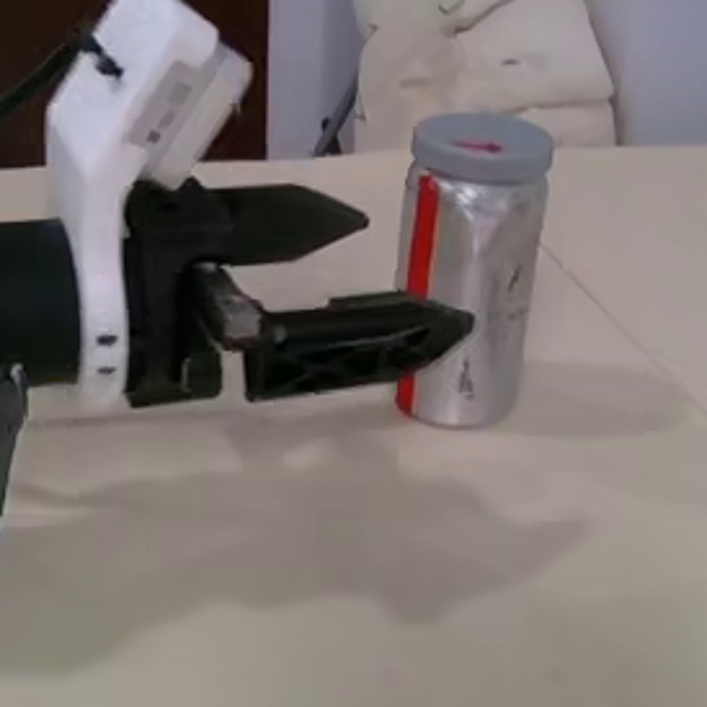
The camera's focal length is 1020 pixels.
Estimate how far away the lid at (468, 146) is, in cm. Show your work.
Real size: about 4.9 cm
Endpoints: (413, 141), (554, 154)
Apparent size = sqrt((554 - 413)^2 + (154 - 141)^2) = 142 px
Distance from the camera = focal length * real size / apparent size = 1020 * 4.9 / 142 = 35.2 cm
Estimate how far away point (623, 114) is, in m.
1.033
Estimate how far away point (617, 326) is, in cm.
47.3
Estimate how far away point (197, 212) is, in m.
0.284
